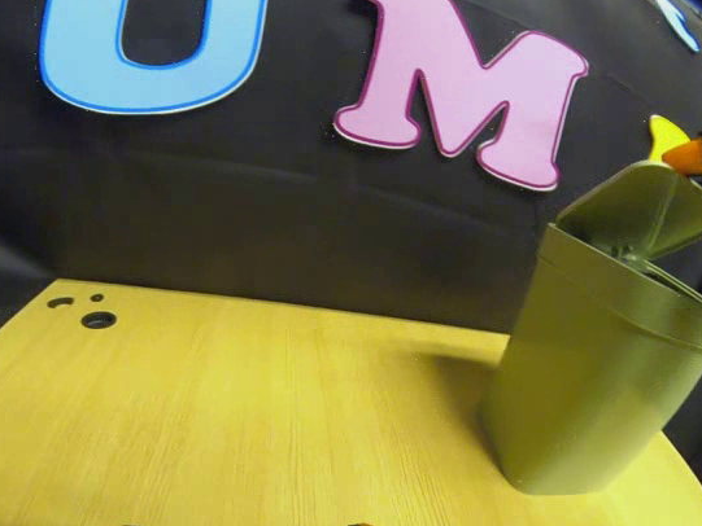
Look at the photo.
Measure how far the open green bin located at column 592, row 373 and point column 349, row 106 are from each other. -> 43.8 cm
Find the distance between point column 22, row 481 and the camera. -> 22.0 cm
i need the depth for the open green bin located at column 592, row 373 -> 32.5 cm
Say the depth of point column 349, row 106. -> 51.7 cm
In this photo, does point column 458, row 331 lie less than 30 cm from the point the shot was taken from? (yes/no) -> no
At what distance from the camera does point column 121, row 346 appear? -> 47.1 cm
